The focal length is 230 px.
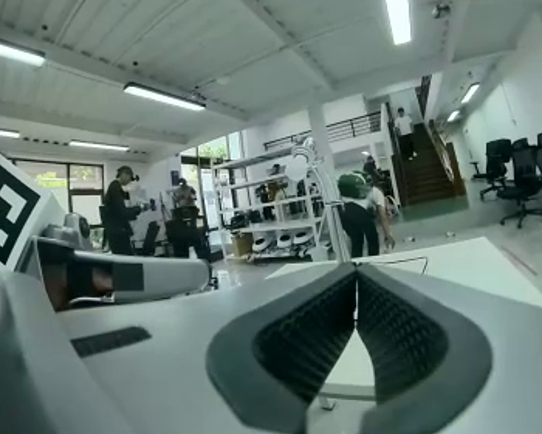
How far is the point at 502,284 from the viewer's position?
13.16 inches

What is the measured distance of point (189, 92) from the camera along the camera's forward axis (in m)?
3.428

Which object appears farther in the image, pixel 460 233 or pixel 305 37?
pixel 460 233

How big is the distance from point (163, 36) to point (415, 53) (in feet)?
11.023

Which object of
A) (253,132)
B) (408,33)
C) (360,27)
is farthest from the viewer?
(253,132)

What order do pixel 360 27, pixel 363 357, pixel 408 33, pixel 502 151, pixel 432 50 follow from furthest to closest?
pixel 502 151, pixel 432 50, pixel 360 27, pixel 408 33, pixel 363 357

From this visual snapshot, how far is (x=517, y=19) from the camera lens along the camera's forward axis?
112.9 centimetres

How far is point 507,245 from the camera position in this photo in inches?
67.32

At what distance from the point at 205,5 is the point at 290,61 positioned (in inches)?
54.98

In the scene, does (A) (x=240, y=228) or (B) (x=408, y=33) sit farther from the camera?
(A) (x=240, y=228)

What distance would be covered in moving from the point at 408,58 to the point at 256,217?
12.854 feet

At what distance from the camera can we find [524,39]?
4.219ft

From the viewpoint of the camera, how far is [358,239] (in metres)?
2.413

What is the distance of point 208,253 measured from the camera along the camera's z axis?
332.2cm

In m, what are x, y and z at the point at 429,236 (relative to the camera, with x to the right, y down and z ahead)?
(2.303, 0.411, 3.012)

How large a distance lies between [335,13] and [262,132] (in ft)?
10.863

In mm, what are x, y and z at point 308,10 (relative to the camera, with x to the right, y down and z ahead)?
(219, -2019, 1751)

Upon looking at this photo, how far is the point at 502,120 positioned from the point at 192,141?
6.634 m

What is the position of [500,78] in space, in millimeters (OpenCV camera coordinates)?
(3968, -2329, 2267)

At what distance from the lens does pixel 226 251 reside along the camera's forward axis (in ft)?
15.637

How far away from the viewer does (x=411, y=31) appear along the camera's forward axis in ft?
4.872

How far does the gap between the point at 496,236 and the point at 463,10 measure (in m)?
2.744

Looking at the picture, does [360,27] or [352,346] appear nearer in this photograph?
[352,346]
